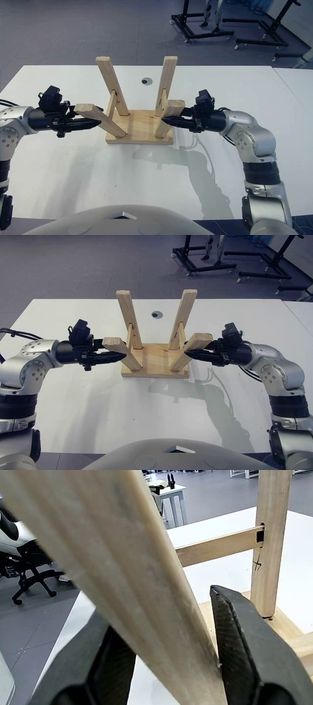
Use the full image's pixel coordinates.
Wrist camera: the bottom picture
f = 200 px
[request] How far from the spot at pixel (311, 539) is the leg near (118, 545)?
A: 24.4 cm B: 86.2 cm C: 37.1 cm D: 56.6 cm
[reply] D
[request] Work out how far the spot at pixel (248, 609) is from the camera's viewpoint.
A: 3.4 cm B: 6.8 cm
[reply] B
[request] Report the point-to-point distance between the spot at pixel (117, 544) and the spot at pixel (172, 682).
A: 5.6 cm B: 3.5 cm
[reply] A
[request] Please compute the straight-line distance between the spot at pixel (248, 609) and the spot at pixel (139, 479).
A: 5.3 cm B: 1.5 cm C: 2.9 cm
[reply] A
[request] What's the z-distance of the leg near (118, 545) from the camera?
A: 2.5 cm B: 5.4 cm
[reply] B
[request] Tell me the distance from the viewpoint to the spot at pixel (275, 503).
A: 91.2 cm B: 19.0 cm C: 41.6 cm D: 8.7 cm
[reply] B
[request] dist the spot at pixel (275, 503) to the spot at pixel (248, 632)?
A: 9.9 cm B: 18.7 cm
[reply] B
